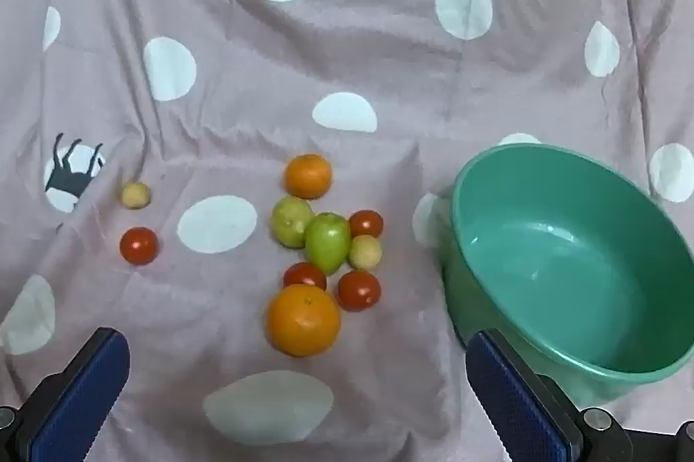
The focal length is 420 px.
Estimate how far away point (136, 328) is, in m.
0.266
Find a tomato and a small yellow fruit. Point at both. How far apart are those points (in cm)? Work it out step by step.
Tomato: pixel (358, 289), depth ≈ 26.8 cm
Small yellow fruit: pixel (365, 253), depth ≈ 29.2 cm
Difference in the image plane ≈ 2.3 cm
Depth difference = 29.2 - 26.8 = 2.4 cm
Total distance = √(difference in the image plane² + depth difference²) = √(2.3² + 2.4²) = 3.3 cm
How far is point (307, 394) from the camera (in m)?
0.210
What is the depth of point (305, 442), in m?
0.182
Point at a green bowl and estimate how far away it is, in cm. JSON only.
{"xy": [560, 256], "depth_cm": 30.1}
